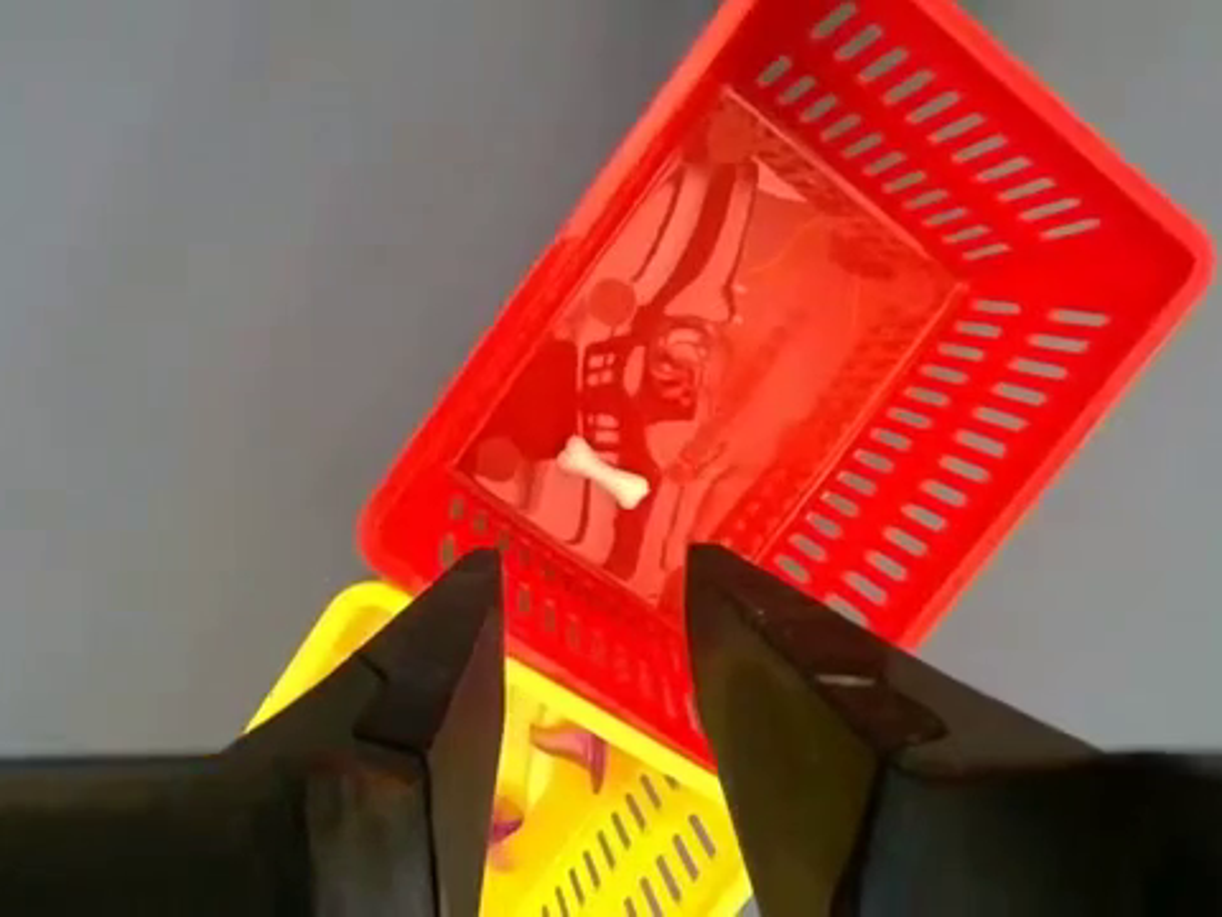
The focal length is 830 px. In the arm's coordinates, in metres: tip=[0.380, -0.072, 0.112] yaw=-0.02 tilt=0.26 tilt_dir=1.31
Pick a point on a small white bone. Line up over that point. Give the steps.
Small white bone: at (602, 472)
Going straight down, the gripper lands at: (524, 483)
Gap right in the picture: about 0.020 m
Gap up in the picture: about 0.003 m
Picture right, in the arm's axes = (cos(yaw), sin(yaw)) = (cos(-0.02), sin(-0.02)) = (1.000, -0.020)
Picture up, in the arm's axes = (-sin(yaw), cos(yaw)) = (0.020, 1.000)
Move = gap right * picture right + gap up * picture up = 0.020 * (1.000, -0.020) + 0.003 * (0.020, 1.000) = (0.020, 0.003) m
New position = tip + move = (0.380, -0.072) + (0.020, 0.003) = (0.400, -0.069) m
Length of the move = sqrt(0.020^2 + 0.003^2) = 0.02022 m
Lined up to begin with (within 0.02 m)? 0.02022 >= 0.02, so no
